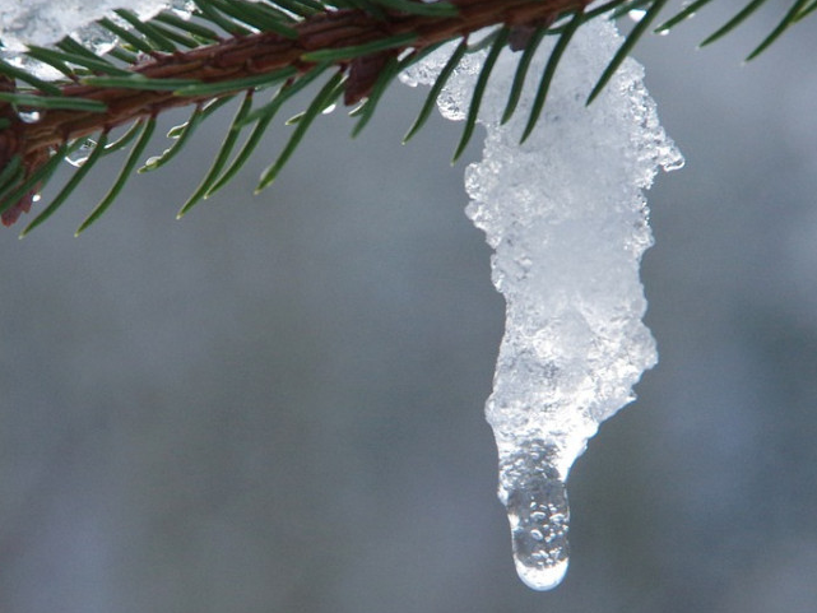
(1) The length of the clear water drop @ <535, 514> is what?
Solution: About 0.017 meters
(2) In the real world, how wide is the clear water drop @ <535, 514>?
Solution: About 0.006 meters
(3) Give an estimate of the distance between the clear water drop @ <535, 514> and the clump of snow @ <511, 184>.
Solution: About 0.039 meters
